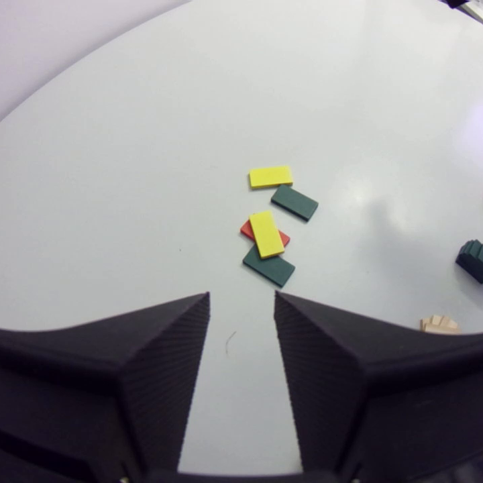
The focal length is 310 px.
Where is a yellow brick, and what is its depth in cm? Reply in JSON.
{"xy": [266, 233], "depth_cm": 26.7}
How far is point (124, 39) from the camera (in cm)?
49.9
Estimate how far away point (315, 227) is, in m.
0.279
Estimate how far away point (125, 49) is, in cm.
47.5
